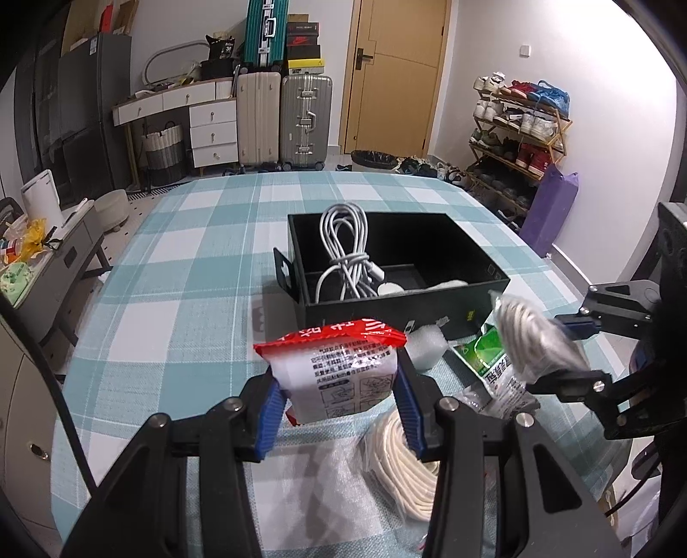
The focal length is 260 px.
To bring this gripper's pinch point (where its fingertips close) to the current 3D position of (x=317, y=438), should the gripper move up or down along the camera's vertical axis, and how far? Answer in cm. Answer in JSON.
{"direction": "down", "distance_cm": 7.1}

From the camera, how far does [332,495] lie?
0.424 feet

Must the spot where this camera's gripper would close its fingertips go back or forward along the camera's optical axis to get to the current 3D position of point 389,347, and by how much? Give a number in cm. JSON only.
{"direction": "back", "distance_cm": 2.5}

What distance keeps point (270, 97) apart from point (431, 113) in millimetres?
1587

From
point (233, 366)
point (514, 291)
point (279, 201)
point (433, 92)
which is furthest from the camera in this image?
point (433, 92)

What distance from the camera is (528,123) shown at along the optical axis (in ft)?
3.184

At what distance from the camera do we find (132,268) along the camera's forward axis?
0.855 feet

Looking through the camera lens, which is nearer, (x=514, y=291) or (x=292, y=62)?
(x=514, y=291)

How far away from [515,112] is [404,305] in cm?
171.3

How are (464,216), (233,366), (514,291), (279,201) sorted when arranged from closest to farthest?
(233,366)
(514,291)
(279,201)
(464,216)

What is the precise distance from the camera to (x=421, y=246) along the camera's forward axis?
29.8 cm

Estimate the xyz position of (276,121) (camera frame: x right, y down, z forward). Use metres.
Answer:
(-0.450, -1.127, 1.516)

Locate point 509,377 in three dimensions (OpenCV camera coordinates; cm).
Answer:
(15.2, 8.4, 19.4)

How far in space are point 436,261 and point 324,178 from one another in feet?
1.104

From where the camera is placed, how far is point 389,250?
0.958 feet

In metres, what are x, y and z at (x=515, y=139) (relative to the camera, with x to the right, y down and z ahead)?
(1.124, -0.947, 1.236)

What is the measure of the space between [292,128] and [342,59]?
883 millimetres

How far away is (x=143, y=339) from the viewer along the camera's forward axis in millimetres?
193

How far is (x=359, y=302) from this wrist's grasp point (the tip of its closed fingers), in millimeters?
41

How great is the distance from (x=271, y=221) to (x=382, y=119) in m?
2.292

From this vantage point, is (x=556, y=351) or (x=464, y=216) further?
(x=464, y=216)

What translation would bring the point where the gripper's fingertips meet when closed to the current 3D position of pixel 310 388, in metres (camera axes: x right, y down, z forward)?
(-0.012, 0.005, -0.034)

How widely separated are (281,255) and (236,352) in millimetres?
91

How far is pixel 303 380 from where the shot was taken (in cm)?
9.5

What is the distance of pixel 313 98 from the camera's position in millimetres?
1442

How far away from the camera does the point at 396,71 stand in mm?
1748

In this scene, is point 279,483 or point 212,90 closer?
point 279,483
